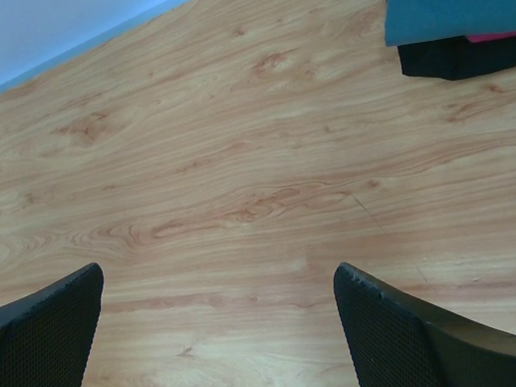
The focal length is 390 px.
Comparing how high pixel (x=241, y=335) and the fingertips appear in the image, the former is lower.
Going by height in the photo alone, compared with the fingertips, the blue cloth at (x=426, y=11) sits higher.
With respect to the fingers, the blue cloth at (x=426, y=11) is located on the right.
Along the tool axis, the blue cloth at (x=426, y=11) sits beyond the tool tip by 27 centimetres.
